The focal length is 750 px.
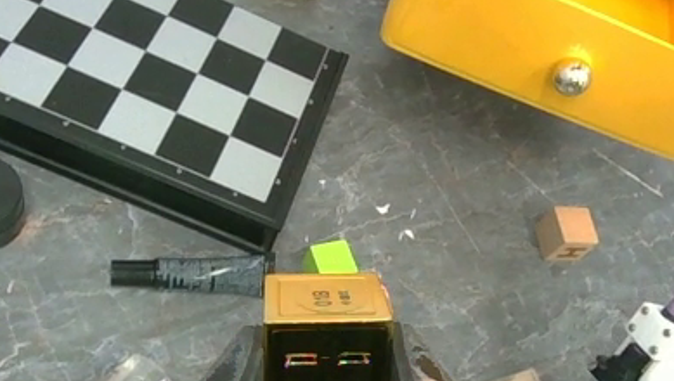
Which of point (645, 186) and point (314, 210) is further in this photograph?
point (645, 186)

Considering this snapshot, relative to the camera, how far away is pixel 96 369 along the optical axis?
409 millimetres

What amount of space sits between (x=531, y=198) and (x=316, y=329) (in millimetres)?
470

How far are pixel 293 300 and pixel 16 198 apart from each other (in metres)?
0.326

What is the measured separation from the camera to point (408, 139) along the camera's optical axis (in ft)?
1.858

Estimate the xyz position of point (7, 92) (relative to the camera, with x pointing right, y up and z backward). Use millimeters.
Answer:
(-191, 56, -439)

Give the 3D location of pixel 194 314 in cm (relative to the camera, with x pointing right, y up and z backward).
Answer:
(-8.5, -7.4, -44.3)

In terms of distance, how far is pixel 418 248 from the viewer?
517mm

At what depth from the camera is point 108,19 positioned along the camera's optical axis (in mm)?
489

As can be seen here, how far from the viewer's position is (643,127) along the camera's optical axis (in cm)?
47.4

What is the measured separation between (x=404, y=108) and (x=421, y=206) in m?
0.088

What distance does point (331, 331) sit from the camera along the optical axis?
13.0 cm

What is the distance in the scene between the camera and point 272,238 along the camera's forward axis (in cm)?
46.8

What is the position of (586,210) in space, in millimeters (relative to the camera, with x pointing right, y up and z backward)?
(181, -15, -542)

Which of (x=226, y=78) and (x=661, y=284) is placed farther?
(x=661, y=284)

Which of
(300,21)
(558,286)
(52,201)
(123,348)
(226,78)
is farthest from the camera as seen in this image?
(300,21)

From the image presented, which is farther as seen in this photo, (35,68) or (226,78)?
(226,78)

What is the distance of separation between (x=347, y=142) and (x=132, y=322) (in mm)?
205

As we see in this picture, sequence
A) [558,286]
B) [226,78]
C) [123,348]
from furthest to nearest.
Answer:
[558,286], [226,78], [123,348]

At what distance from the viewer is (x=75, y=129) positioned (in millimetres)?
440

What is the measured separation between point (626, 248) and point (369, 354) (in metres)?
0.496

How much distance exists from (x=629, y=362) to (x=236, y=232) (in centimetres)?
24.8

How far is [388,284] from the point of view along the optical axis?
0.494m
